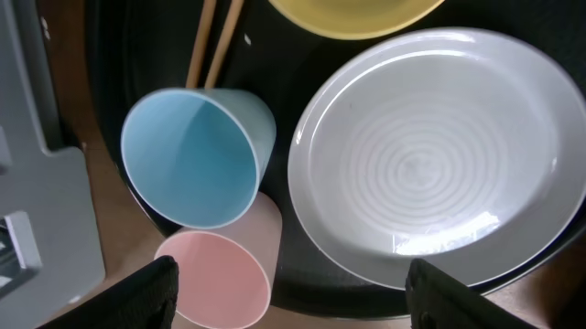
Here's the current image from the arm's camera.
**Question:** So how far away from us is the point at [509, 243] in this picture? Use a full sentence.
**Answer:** The camera is separated from the point at [509, 243] by 211 mm.

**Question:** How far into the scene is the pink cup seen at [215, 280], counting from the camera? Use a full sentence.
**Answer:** The pink cup seen at [215, 280] sits 209 mm from the camera.

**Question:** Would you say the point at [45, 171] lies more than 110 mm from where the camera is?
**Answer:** yes

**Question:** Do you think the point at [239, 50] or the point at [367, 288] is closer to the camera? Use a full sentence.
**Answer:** For the point at [239, 50] versus the point at [367, 288], closer to the camera is the point at [239, 50].

